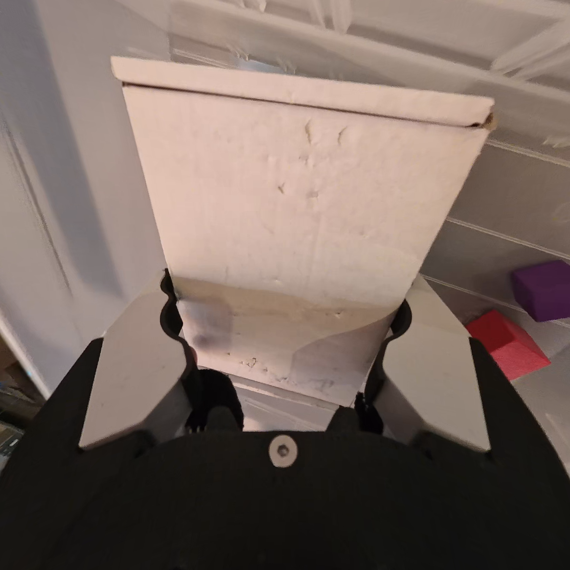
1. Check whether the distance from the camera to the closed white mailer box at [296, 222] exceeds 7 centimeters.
yep
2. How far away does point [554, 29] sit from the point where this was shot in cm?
roughly 8.6 centimeters
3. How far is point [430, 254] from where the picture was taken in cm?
roughly 13.8 centimeters
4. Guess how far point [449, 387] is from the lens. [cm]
roughly 6.5 centimeters
